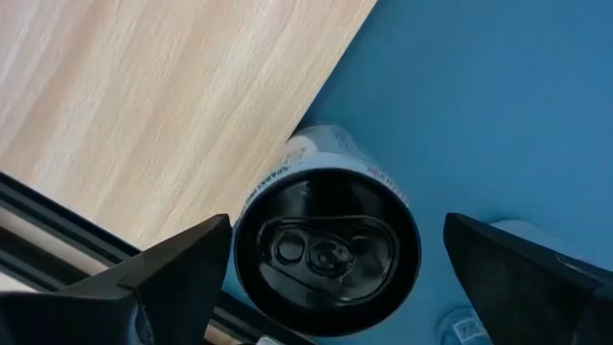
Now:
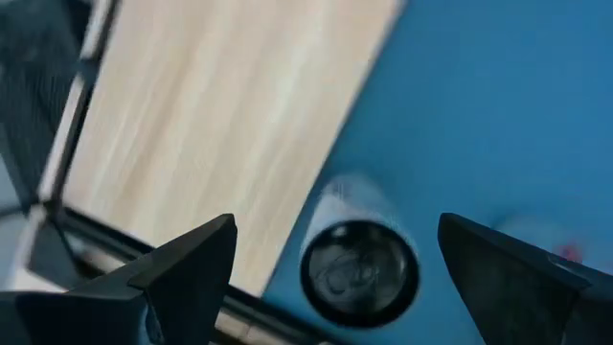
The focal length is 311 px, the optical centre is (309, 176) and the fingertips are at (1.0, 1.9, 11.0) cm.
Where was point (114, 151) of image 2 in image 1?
[10, 69]
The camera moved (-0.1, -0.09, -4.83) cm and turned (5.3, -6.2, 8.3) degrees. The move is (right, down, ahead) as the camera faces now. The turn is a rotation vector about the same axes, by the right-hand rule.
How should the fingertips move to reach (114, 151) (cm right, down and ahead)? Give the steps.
In image 1: (10, 69)
Lens distortion: small
With the camera's turn undone = (10, 69) rotated by (-5.3, 6.2, -8.3) degrees = (65, 145)
Parallax in x = 65 - 114 = -49 px
Pixels from centre = 65 - 309 = -244 px
Depth = (focal length * move right - pixels from centre * move ahead) / parallax = (311 * (-0.1) - (-244) * (-4.83)) / (-49) = (-31.1 - 1178.52) / (-49) = -1209.62 / (-49) = 24.7 cm
Right of the camera ~ -15.7 cm
Down from the camera ~ -1.9 cm
Offset = (right, down, depth) - fingertips = (-15.7, -1.9, 24.7) - (1.0, 1.9, 11.0) = (-16.7, -3.8, 13.7) cm
Between the fingers? no
